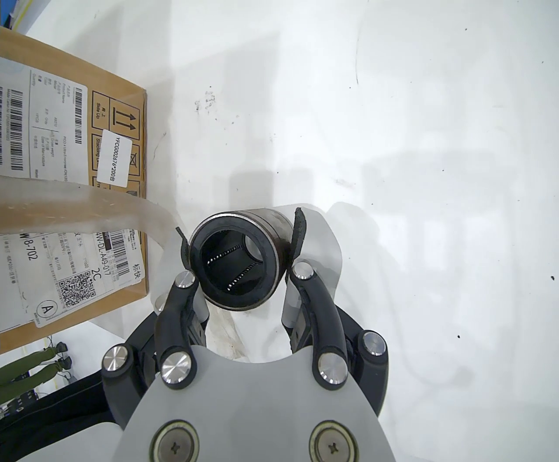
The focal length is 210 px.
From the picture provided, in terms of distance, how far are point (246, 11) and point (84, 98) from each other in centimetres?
15.7

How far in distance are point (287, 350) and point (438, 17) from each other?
0.261 metres

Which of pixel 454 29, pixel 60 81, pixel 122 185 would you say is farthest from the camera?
pixel 122 185

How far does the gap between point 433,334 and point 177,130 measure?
0.912 ft

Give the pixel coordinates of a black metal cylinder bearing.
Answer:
[236,266]

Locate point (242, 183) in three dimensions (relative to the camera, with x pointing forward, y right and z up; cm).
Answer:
(18.4, -2.3, 3.6)

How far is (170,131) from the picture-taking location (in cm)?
21.4

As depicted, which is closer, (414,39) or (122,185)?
(414,39)

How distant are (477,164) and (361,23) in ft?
0.388

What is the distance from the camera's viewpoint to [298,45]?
147mm

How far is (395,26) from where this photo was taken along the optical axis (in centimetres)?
12.3

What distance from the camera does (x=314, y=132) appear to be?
0.500 feet

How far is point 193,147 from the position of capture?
20.4 cm

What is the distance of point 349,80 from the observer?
137 millimetres

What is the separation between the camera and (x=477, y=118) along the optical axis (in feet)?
0.373

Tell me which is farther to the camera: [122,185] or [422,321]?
[122,185]

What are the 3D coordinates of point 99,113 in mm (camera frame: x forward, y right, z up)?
(187, -154, 103)

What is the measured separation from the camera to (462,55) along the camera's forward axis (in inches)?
4.40
